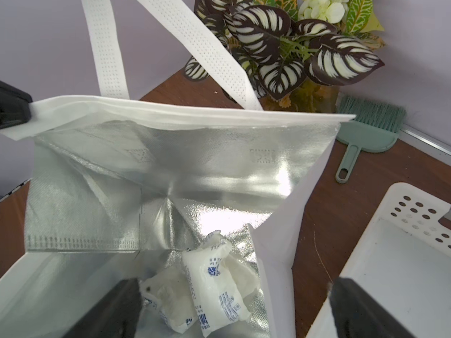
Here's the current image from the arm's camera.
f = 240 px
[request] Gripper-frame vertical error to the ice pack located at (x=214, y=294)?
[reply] The up/down offset of the ice pack located at (x=214, y=294) from the tool axis, in the gripper frame, is 0.193m down.
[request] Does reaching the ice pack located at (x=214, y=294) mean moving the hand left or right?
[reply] To line up with the ice pack located at (x=214, y=294), the gripper must shift left.
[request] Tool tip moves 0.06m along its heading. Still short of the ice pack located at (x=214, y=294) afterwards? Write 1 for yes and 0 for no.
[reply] 1
